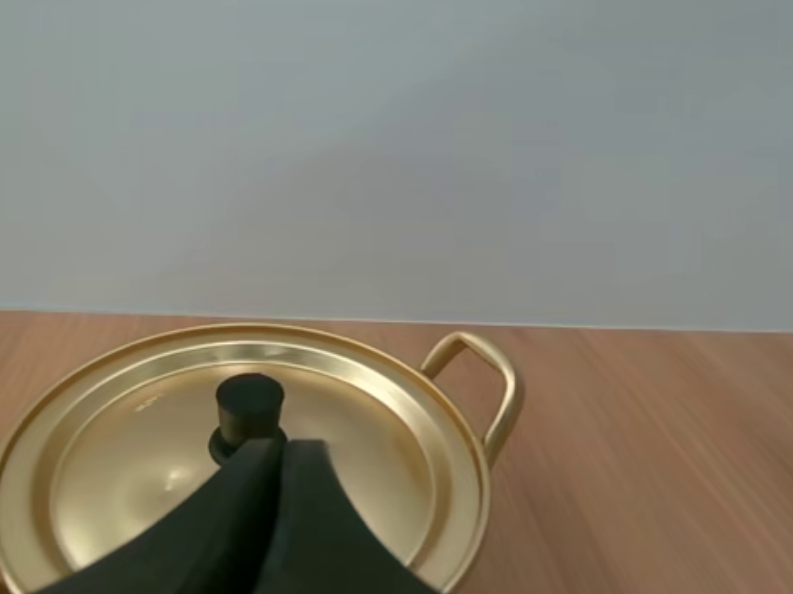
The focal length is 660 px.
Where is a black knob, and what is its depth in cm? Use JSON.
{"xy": [250, 399], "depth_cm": 21.3}
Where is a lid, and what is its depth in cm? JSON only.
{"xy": [107, 453], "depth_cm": 22.9}
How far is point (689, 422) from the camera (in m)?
0.388
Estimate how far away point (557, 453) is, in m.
0.351
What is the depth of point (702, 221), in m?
0.446
